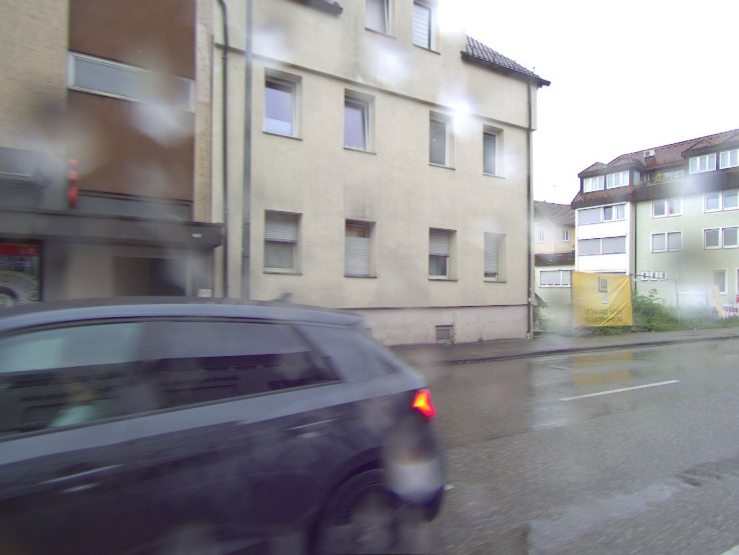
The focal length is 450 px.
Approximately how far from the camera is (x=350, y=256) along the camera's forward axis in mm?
11027

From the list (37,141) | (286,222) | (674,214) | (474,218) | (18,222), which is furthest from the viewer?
(674,214)

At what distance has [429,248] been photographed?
12181mm

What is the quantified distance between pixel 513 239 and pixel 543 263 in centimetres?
3538

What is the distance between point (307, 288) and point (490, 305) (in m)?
5.55

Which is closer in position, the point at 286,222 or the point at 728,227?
the point at 286,222

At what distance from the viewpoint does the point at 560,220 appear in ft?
178

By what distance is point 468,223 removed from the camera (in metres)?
12.5

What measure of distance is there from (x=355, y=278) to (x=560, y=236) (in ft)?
165

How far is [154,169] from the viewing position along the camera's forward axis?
8.99 metres

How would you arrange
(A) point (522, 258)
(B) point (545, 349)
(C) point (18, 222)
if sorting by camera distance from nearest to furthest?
(C) point (18, 222)
(B) point (545, 349)
(A) point (522, 258)

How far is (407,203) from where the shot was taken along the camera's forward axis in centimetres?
1149

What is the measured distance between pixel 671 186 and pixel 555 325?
97.0 ft

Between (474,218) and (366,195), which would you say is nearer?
(366,195)

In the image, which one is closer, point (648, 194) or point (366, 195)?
point (366, 195)

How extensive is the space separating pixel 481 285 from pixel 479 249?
3.20 ft

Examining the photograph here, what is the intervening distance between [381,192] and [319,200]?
165 cm

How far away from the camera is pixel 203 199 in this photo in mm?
9287

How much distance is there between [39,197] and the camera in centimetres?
753

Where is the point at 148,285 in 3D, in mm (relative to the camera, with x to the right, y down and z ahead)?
(-4273, 153, 8939)

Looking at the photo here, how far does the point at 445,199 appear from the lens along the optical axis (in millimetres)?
12125

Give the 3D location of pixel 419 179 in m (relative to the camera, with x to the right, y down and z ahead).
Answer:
(1.29, -2.44, 11.74)

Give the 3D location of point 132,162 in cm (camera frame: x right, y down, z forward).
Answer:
(-450, -211, 882)
